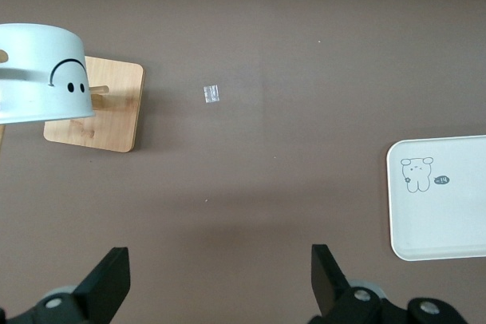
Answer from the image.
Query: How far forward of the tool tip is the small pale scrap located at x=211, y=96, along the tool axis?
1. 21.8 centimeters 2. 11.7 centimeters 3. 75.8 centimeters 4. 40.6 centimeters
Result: 4
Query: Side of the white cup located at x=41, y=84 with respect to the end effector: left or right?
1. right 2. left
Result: 2
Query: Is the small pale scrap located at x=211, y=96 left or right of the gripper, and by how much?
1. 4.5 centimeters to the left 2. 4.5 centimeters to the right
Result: 1
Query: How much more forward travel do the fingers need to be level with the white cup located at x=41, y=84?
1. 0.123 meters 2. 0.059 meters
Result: 1
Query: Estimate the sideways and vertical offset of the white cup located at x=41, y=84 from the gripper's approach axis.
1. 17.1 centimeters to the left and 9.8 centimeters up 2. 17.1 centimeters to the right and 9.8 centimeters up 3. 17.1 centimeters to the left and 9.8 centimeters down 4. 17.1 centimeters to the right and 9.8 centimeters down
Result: 1
